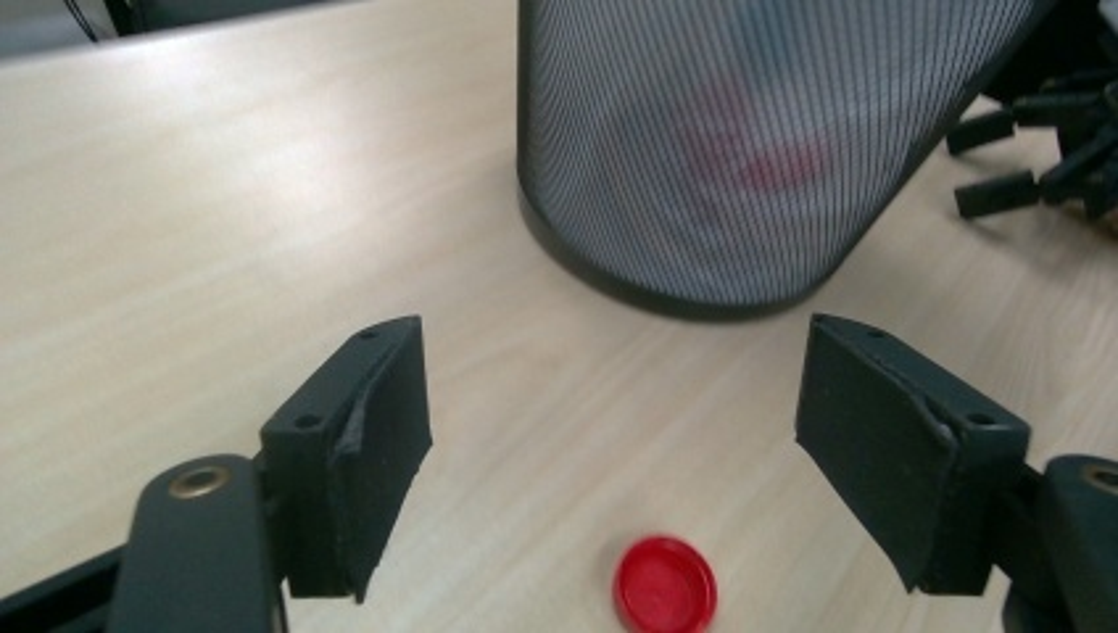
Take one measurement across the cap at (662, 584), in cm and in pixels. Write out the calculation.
Real span ≈ 3.3 cm
Edges: (615, 584), (715, 584)
Span in pixels = 715 - 615 = 100 px
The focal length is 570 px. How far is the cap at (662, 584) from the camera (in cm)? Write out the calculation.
Depth = focal length · real span / span in pixels = 570 · 3.3 / 100 = 18.8 cm
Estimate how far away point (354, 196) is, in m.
0.300
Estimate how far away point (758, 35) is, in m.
0.177
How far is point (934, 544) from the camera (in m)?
0.072
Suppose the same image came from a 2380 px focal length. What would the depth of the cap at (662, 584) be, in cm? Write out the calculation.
Depth = focal length · real span / span in pixels = 2380 · 3.3 / 100 = 78.5 cm
